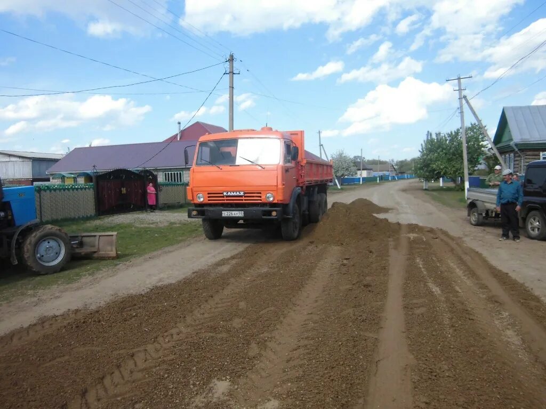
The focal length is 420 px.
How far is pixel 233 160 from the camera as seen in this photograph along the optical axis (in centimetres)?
1016

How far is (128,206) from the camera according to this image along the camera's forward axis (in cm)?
2114

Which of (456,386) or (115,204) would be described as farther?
(115,204)

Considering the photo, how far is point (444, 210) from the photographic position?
64.6 feet

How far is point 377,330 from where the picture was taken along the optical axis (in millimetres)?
4402

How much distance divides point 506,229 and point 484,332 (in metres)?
7.32

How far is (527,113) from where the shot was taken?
97.1ft

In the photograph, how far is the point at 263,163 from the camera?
9.99 meters

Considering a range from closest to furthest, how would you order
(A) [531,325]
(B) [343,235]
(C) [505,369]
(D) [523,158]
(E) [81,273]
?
(C) [505,369]
(A) [531,325]
(E) [81,273]
(B) [343,235]
(D) [523,158]

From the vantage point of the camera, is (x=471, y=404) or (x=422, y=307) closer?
(x=471, y=404)

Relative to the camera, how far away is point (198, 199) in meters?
10.1

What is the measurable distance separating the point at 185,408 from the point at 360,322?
227cm

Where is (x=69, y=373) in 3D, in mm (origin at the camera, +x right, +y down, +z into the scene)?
(-1772, 1475, 3629)

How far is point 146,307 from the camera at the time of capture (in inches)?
213

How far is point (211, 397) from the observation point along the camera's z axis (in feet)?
10.5

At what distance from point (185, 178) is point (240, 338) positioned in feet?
107

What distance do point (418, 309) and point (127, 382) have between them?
11.1 ft

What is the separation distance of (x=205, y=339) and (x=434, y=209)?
59.6 ft

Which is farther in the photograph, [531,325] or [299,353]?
[531,325]

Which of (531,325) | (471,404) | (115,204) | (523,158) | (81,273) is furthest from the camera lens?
(523,158)

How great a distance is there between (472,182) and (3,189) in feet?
136

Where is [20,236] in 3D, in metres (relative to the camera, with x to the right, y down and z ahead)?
(-4.57, 0.58, 7.54)

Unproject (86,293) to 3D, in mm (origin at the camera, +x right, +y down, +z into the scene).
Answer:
(-2785, 1335, 6227)
